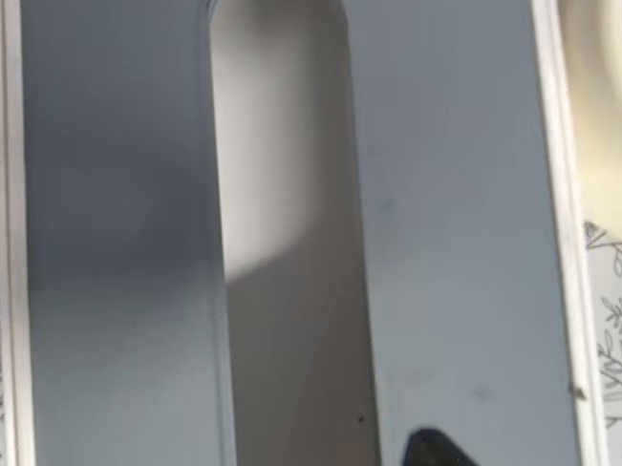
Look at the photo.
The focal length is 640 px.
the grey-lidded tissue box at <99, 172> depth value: 13.4 cm
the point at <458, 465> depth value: 9.9 cm
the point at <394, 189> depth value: 15.3 cm
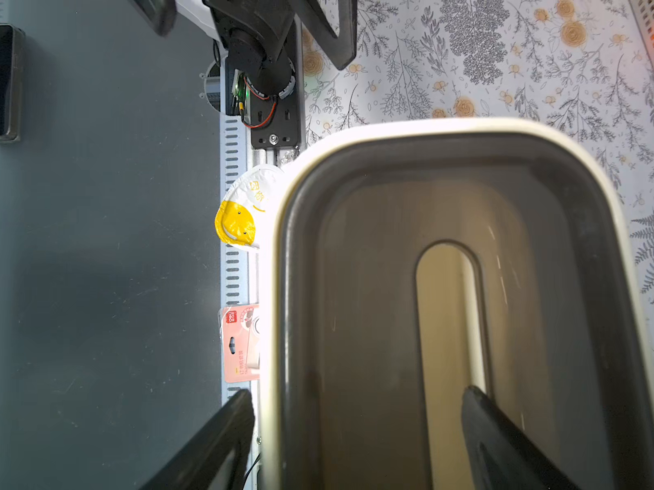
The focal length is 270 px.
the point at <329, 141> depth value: 10.3 cm
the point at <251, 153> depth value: 42.5 cm
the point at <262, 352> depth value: 9.6 cm
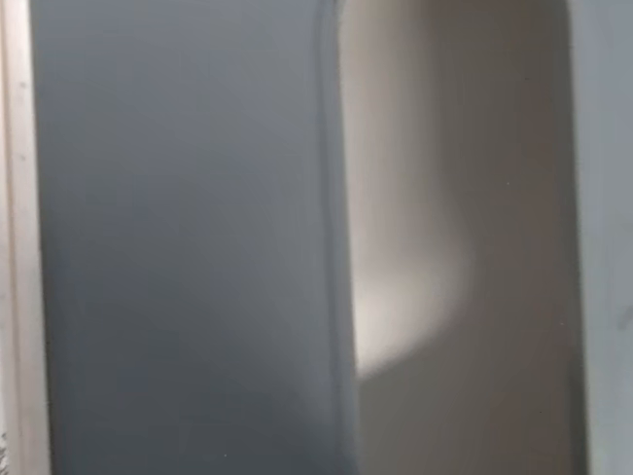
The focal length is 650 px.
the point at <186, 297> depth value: 8.8 cm
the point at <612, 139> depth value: 9.8 cm
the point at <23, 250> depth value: 8.4 cm
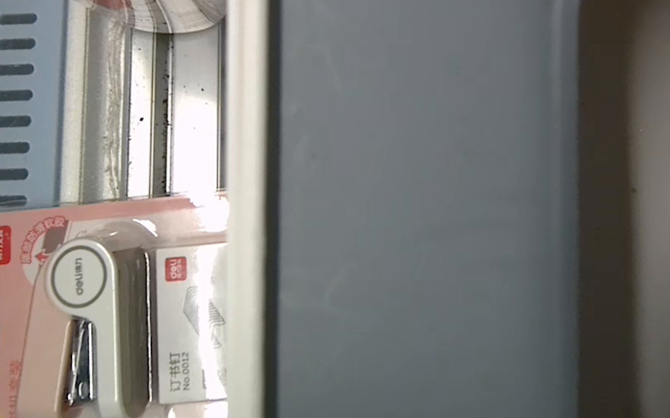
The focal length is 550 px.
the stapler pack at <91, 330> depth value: 22.6 cm
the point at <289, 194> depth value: 7.5 cm
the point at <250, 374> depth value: 7.9 cm
